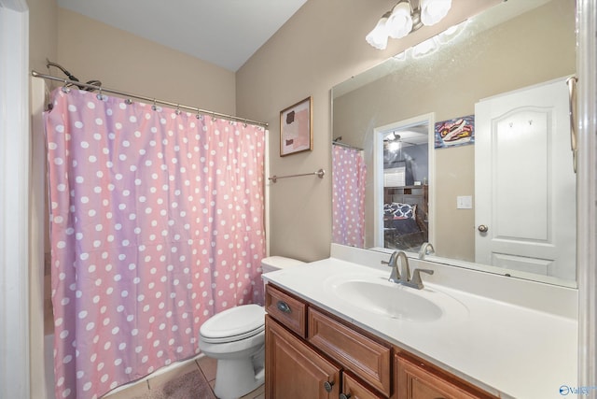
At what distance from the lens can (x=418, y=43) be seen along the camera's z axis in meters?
1.13

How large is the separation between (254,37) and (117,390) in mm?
2773

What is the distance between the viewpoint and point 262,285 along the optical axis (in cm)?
205

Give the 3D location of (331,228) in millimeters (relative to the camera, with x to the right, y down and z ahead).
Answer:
(218, 190, 1536)

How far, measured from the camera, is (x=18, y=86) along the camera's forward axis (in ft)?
3.47

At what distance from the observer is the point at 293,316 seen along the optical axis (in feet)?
3.37

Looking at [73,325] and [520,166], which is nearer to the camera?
[520,166]

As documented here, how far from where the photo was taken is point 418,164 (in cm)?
115

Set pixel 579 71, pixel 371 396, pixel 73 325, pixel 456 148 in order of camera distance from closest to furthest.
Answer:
pixel 579 71 → pixel 371 396 → pixel 456 148 → pixel 73 325

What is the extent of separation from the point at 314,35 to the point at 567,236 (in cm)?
171

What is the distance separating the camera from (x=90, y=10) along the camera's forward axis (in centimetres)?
173

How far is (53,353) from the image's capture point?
1270 millimetres

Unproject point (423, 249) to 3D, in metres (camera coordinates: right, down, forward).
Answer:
(0.58, 0.23, 1.10)

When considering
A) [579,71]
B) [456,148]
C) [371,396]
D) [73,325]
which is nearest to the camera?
[579,71]

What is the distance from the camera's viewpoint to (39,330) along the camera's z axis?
3.96 feet

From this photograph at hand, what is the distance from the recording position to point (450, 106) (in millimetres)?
1043

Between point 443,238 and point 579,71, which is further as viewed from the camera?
point 443,238

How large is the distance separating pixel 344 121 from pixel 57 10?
220 centimetres

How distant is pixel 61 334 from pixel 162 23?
2.23 m

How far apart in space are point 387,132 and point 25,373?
214cm

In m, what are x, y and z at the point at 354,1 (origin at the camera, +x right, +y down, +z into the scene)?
(0.33, -1.17, 1.38)

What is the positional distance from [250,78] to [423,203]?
6.59 ft

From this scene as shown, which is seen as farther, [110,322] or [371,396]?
[110,322]
